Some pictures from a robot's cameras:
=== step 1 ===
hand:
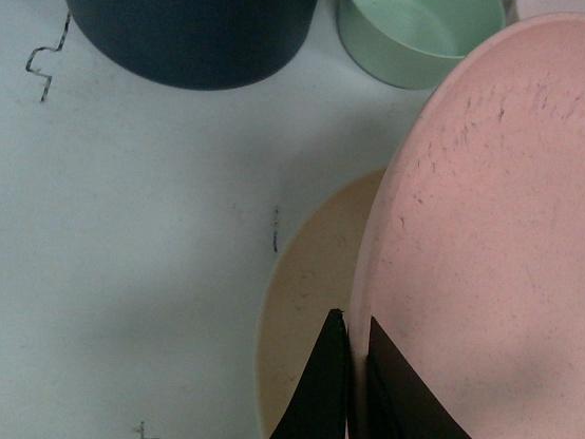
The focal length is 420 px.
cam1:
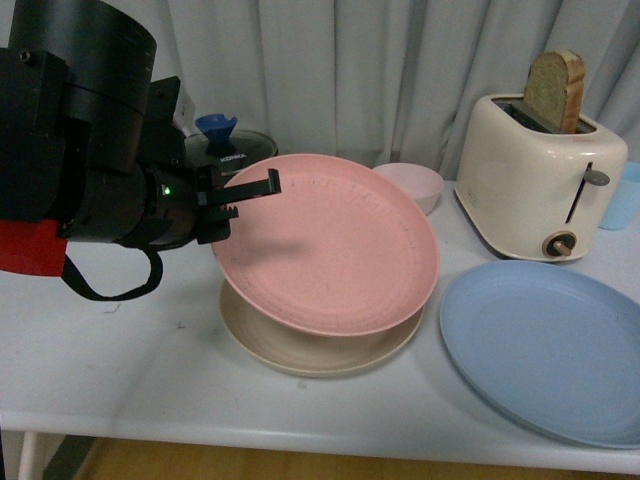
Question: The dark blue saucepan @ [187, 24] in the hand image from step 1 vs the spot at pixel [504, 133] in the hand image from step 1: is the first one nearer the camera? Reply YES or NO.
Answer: NO

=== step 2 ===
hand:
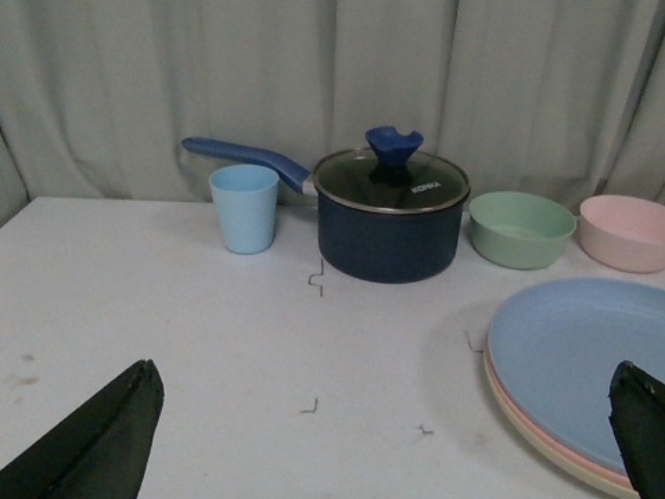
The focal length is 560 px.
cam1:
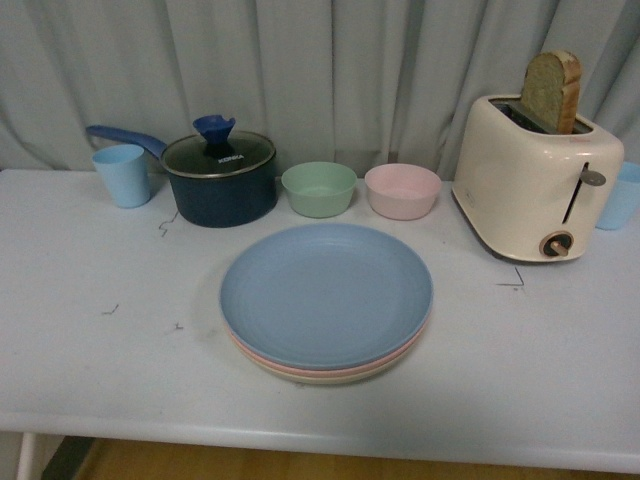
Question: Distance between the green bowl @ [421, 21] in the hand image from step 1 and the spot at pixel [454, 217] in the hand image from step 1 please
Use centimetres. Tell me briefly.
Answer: That's roughly 25.7 cm.

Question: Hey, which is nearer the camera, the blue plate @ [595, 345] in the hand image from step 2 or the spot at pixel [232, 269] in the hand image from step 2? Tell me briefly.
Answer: The blue plate @ [595, 345] in the hand image from step 2, by the look of it.

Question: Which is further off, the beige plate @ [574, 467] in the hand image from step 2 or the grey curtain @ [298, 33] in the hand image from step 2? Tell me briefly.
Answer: My answer is the grey curtain.

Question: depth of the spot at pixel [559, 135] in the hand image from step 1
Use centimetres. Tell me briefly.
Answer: Looks like 15.6 cm.

